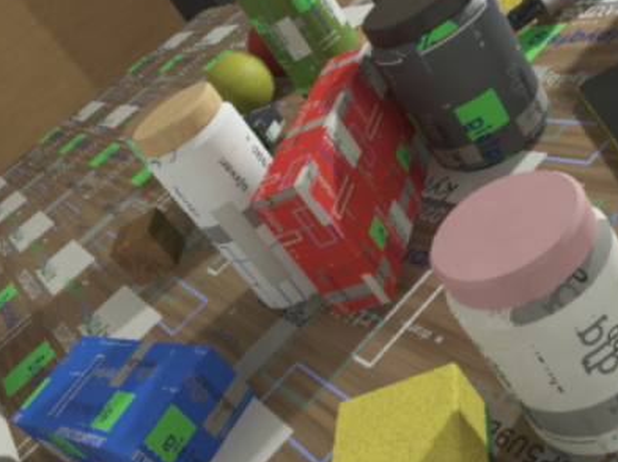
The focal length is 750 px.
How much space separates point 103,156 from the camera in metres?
1.168

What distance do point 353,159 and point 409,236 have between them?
7.1 cm

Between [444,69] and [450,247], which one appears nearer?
[450,247]

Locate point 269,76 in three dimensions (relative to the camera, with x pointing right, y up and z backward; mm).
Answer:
(-45, 178, -862)

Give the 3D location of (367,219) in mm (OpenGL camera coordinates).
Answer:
(36, 7, -459)

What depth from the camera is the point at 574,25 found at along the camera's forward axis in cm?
59.0

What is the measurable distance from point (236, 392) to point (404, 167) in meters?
0.189

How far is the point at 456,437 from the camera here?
30.1 cm

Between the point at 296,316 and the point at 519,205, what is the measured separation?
257 millimetres

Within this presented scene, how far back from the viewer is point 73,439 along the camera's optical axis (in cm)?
46.0

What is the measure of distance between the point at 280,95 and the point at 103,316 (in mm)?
345

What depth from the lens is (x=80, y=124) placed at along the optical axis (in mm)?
1466

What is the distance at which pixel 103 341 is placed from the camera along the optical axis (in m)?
0.538

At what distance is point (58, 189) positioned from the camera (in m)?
1.166

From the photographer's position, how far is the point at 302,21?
2.173 feet
